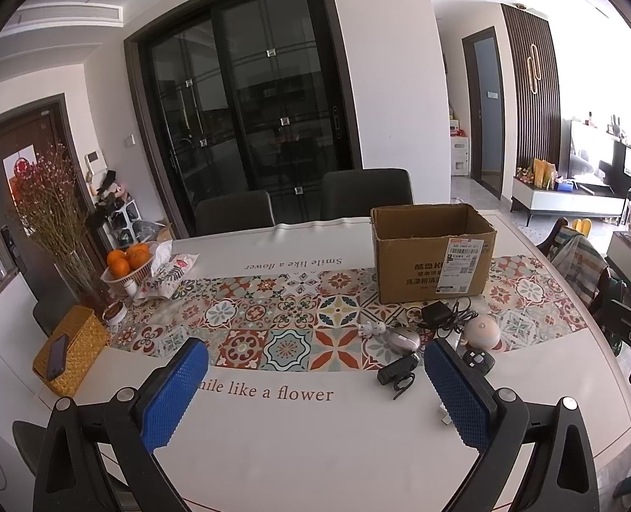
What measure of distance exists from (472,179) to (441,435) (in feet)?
12.773

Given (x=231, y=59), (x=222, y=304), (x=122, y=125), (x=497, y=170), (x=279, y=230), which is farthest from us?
(x=497, y=170)

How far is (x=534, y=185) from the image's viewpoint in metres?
1.812

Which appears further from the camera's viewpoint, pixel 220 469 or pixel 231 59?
pixel 231 59

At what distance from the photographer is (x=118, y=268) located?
0.670m

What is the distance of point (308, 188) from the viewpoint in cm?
182.2

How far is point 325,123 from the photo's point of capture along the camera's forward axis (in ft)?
5.097

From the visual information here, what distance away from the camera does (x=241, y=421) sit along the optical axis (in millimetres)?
344

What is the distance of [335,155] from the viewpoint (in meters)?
1.665

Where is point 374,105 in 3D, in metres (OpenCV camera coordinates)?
(0.350, -0.910, 1.366)

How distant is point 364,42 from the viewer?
1.148 m

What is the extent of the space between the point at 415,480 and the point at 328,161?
1739 mm

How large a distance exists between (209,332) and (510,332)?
62.4cm

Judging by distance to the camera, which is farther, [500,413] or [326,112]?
[326,112]

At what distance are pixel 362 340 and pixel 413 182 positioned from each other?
56.35 inches

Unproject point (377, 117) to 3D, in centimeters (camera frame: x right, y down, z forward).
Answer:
(37.2, -84.3, 140.5)

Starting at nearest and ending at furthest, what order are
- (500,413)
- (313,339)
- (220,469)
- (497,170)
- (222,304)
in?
(500,413) < (220,469) < (313,339) < (222,304) < (497,170)

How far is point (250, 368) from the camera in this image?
43.6 centimetres

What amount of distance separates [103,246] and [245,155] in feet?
4.981

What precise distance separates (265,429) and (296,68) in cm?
179.9

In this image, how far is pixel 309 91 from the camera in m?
1.453

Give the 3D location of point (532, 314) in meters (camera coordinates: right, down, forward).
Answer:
(0.452, 0.116, 0.396)

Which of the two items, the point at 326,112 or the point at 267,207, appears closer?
the point at 267,207
